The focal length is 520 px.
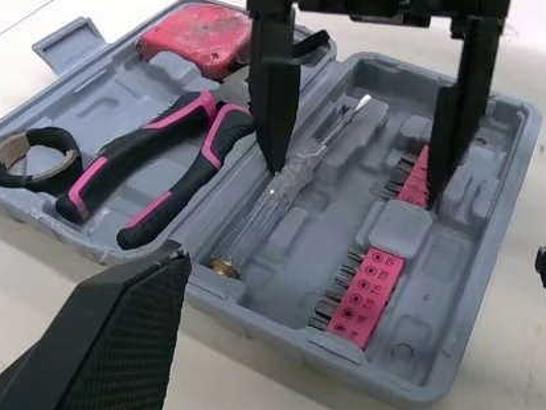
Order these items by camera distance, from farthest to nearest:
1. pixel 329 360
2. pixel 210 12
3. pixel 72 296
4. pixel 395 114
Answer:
pixel 210 12
pixel 395 114
pixel 329 360
pixel 72 296

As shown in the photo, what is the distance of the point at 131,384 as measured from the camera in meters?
0.075

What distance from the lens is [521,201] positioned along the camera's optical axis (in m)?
0.257

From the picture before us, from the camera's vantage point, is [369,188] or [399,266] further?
[369,188]

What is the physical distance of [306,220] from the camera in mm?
240

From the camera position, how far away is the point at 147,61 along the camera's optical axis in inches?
12.99

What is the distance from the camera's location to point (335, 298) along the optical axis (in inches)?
8.26

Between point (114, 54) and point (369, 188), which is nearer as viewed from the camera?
point (369, 188)

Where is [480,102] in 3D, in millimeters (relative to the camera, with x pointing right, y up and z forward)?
(77, 38, 188)

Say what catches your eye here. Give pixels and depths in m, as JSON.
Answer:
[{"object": "screwdriver", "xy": [265, 206], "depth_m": 0.243}, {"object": "case", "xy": [439, 377], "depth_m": 0.176}]

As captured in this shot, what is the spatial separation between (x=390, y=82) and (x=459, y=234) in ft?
0.392

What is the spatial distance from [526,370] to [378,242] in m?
0.079

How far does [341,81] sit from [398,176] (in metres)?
0.078

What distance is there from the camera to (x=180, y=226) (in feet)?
0.764

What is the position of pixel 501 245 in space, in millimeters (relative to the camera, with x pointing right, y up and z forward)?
(110, -19, 239)

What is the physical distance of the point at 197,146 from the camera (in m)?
0.282

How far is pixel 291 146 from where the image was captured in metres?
0.268

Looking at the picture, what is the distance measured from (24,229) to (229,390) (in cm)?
13.1
